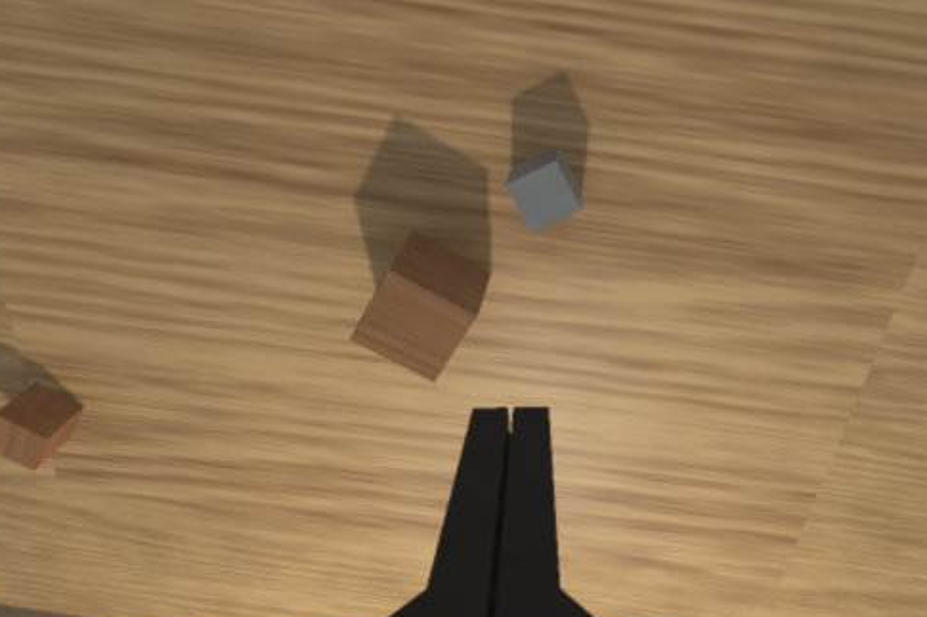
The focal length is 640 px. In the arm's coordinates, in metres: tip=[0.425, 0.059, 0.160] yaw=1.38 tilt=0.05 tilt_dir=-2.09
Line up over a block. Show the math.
Block: pixel (545, 190)
Going straight down, the gripper lands at: (553, 188)
Gap right in the image ≈ -0.003 m
Gap up in the image ≈ -0.001 m
Image right, in the arm's axes = (cos(yaw), sin(yaw)) = (cos(1.38), sin(1.38)) = (0.190, 0.982)
Image up, in the arm's axes = (-sin(yaw), cos(yaw)) = (-0.982, 0.190)
Move = gap right * image right + gap up * image up = -0.003 * (0.190, 0.982) + (-0.001) * (-0.982, 0.190) = (0.000, -0.003) m
Goal = tip + move = (0.425, 0.059) + (0.000, -0.003) = (0.425, 0.056) m
Distance to move = sqrt(0.000^2 + (-0.003)^2) = 0.003 m
Lined up before moving (within 0.02 m)? 0.003 < 0.02, so yes
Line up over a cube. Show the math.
Cube: pixel (33, 426)
Going straight down, the gripper lands at: (553, 188)
Gap right in the image ≈ -0.282 m
Gap up in the image ≈ -0.134 m
Image right, in the arm's axes = (cos(yaw), sin(yaw)) = (cos(1.38), sin(1.38)) = (0.190, 0.982)
Image up, in the arm's axes = (-sin(yaw), cos(yaw)) = (-0.982, 0.190)
Move = gap right * image right + gap up * image up = -0.282 * (0.190, 0.982) + (-0.134) * (-0.982, 0.190) = (0.078, -0.302) m
Goal = tip + move = (0.425, 0.059) + (0.078, -0.302) = (0.503, -0.243) m
Distance to move = sqrt(0.078^2 + (-0.302)^2) = 0.312 m
Lined up before moving (within 0.02 m)? 0.312 >= 0.02, so no
